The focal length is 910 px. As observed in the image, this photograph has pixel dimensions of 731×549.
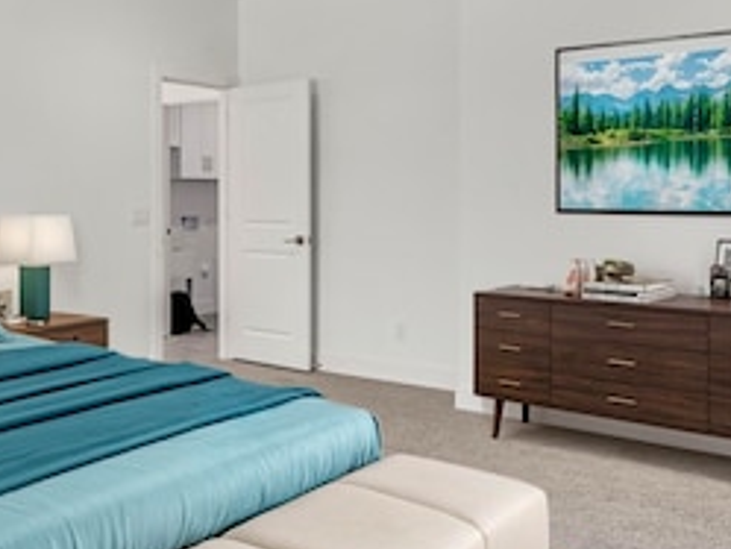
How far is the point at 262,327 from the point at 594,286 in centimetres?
266

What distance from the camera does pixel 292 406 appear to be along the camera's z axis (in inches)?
121

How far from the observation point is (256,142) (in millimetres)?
6419

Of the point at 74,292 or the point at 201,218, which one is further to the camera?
the point at 201,218

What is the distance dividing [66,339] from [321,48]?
277cm

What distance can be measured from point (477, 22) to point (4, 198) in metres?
2.82

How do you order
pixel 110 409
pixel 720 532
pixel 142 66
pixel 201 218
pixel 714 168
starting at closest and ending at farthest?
1. pixel 110 409
2. pixel 720 532
3. pixel 714 168
4. pixel 142 66
5. pixel 201 218

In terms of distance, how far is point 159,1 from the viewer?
19.0 feet

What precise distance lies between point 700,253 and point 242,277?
3.12 metres

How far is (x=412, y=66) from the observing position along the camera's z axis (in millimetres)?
5852

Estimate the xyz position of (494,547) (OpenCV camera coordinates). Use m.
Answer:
(0.30, 0.66, 2.37)

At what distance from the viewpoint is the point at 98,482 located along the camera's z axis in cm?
218

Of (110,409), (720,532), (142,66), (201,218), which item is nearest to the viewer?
(110,409)

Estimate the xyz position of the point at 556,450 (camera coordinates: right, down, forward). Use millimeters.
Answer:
(877, 832, 4665)

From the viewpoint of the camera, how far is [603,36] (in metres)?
4.81

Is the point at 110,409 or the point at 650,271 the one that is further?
the point at 650,271

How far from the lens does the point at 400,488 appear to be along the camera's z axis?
257cm

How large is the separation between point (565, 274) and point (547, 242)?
19 centimetres

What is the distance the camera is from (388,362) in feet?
20.0

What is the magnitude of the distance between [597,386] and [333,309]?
7.50 feet

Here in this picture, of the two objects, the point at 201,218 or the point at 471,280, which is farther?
the point at 201,218

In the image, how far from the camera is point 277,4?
634cm

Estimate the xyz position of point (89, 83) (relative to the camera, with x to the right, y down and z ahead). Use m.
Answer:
(-1.69, -1.17, 5.31)
